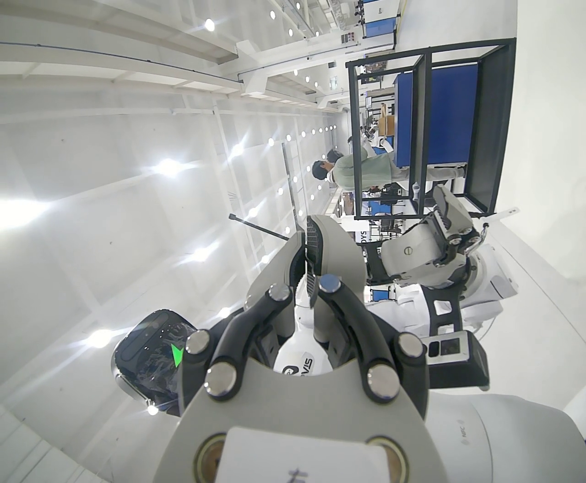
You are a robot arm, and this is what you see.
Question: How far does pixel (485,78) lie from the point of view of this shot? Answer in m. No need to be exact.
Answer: 1.10 metres

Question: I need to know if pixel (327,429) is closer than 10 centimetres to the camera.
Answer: Yep

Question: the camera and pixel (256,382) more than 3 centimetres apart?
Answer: Yep

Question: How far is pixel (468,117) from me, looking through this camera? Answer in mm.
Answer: 1283 millimetres

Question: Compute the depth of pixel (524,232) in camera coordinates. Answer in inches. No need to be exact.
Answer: 19 inches

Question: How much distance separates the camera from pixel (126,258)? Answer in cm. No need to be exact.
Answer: 343 centimetres

